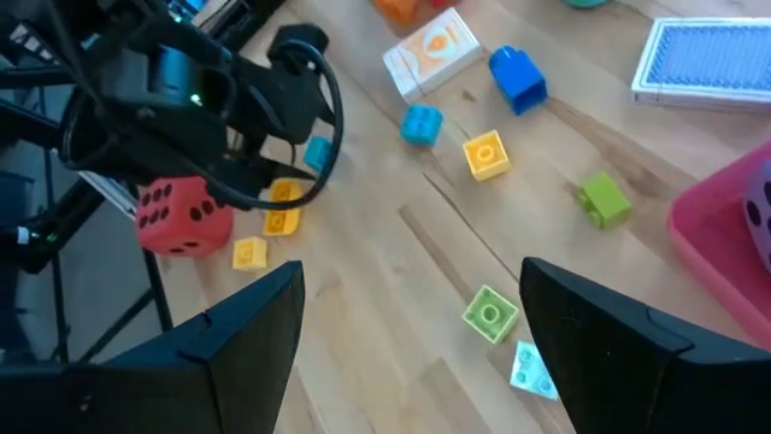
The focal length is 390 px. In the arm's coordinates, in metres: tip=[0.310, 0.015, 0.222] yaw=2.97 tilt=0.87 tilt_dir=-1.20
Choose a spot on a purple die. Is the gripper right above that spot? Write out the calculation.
Purple die: at (759, 188)
Where the gripper would land: (556, 330)
Error right in the picture: about 0.126 m
Error up in the picture: about 0.072 m
Picture right, in the arm's axes = (cos(yaw), sin(yaw)) = (cos(2.97), sin(2.97)) = (-0.985, 0.171)
Picture up, in the arm's axes = (-sin(yaw), cos(yaw)) = (-0.171, -0.985)
Move = error right * picture right + error up * picture up = 0.126 * (-0.985, 0.171) + 0.072 * (-0.171, -0.985) = (-0.136, -0.049) m
Target = tip + move = (0.310, 0.015) + (-0.136, -0.049) = (0.174, -0.034) m
Distance to move = sqrt((-0.136)^2 + (-0.049)^2) = 0.145 m
Lined up (within 0.02 m)? 0.145 >= 0.02, so no
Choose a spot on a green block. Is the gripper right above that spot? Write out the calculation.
Green block: at (490, 314)
Where the gripper would land: (556, 330)
Error right in the picture: about -0.043 m
Error up in the picture: about 0.013 m
Picture right, in the arm's axes = (cos(yaw), sin(yaw)) = (cos(2.97), sin(2.97)) = (-0.985, 0.171)
Picture up, in the arm's axes = (-sin(yaw), cos(yaw)) = (-0.171, -0.985)
Move = error right * picture right + error up * picture up = -0.043 * (-0.985, 0.171) + 0.013 * (-0.171, -0.985) = (0.040, -0.020) m
Target = tip + move = (0.310, 0.015) + (0.040, -0.020) = (0.350, -0.005) m
Distance to move = sqrt(0.040^2 + (-0.020)^2) = 0.045 m
Lined up (within 0.02 m)? 0.045 >= 0.02, so no
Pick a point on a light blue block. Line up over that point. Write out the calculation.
Light blue block: at (319, 145)
Where the gripper would land: (556, 330)
Error right in the picture: about -0.207 m
Error up in the picture: about 0.198 m
Picture right, in the arm's axes = (cos(yaw), sin(yaw)) = (cos(2.97), sin(2.97)) = (-0.985, 0.171)
Picture up, in the arm's axes = (-sin(yaw), cos(yaw)) = (-0.171, -0.985)
Move = error right * picture right + error up * picture up = -0.207 * (-0.985, 0.171) + 0.198 * (-0.171, -0.985) = (0.170, -0.230) m
Target = tip + move = (0.310, 0.015) + (0.170, -0.230) = (0.480, -0.215) m
Distance to move = sqrt(0.170^2 + (-0.230)^2) = 0.286 m
Lined up to begin with (within 0.02 m)? 0.286 >= 0.02, so no
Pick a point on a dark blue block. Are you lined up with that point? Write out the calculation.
Dark blue block: at (521, 80)
Where the gripper would land: (556, 330)
Error right in the picture: about 0.005 m (as if seen from straight overhead; perspective puts the point's pixel left of the landing spot)
Error up in the picture: about 0.204 m
Picture right, in the arm's axes = (cos(yaw), sin(yaw)) = (cos(2.97), sin(2.97)) = (-0.985, 0.171)
Picture up, in the arm's axes = (-sin(yaw), cos(yaw)) = (-0.171, -0.985)
Move = error right * picture right + error up * picture up = 0.005 * (-0.985, 0.171) + 0.204 * (-0.171, -0.985) = (-0.040, -0.200) m
Target = tip + move = (0.310, 0.015) + (-0.040, -0.200) = (0.270, -0.185) m
Distance to move = sqrt((-0.040)^2 + (-0.200)^2) = 0.204 m
Lined up (within 0.02 m)? 0.204 >= 0.02, so no
